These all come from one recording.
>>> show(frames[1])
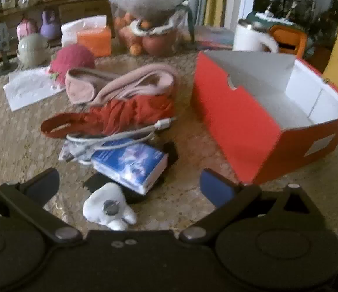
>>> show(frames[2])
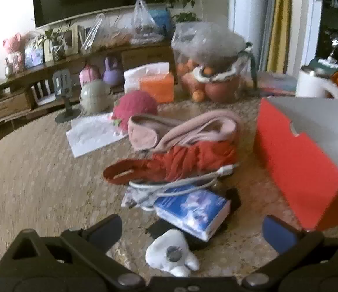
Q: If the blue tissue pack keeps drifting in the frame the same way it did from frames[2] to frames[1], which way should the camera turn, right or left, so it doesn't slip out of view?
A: left
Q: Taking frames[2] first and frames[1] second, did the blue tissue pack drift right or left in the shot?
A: left
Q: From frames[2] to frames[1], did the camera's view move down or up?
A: down
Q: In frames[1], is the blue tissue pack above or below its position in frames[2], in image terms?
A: above
